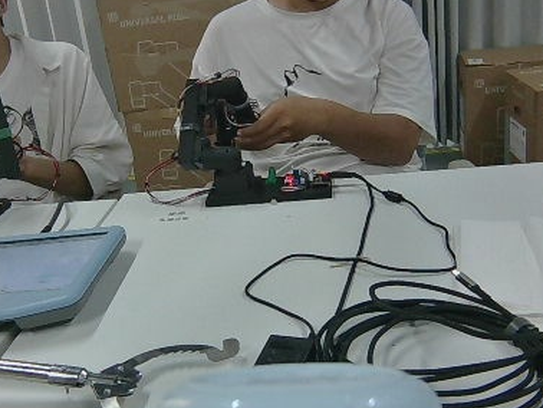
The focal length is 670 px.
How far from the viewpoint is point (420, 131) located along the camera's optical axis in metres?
1.372

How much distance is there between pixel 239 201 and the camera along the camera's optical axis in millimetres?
1038

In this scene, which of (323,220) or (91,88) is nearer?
(323,220)

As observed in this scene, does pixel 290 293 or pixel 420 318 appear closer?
pixel 420 318

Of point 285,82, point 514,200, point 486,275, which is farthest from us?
point 285,82

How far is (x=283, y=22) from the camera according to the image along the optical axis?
1415 millimetres

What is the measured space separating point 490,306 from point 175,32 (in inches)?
90.13

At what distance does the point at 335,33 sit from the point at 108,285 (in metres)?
0.799

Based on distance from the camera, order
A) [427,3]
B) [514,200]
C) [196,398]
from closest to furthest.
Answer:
[196,398]
[514,200]
[427,3]

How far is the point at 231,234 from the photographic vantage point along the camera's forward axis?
93.4 centimetres

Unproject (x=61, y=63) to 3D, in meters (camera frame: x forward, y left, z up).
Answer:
(1.420, 0.452, 0.301)

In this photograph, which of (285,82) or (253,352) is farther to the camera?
(285,82)

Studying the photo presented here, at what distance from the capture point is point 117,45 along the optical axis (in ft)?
9.003

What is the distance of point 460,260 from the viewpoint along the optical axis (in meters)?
0.789

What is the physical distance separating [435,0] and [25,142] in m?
2.302

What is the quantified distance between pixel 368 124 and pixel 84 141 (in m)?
0.605

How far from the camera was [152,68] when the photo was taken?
9.101ft

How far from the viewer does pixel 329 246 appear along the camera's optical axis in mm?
870

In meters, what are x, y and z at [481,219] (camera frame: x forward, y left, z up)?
(0.895, -0.278, -0.020)

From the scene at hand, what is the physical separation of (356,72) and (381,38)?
0.095 meters

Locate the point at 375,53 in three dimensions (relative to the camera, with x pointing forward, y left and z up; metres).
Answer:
(1.403, -0.217, 0.313)

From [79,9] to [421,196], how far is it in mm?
2621

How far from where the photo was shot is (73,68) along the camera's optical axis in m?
1.434
